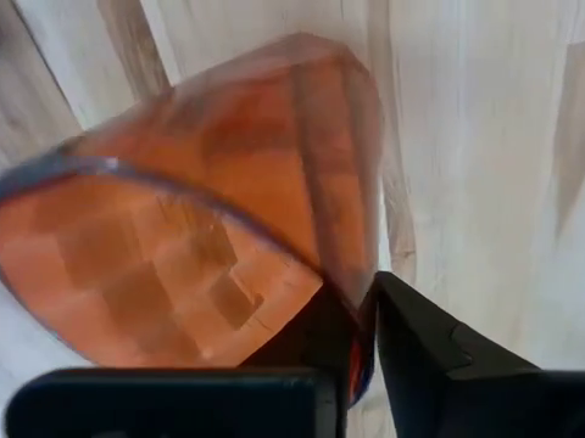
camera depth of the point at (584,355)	319mm
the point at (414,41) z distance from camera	183mm
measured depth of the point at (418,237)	236mm
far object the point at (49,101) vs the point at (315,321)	The point at (49,101)
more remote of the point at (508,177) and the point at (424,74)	The point at (508,177)
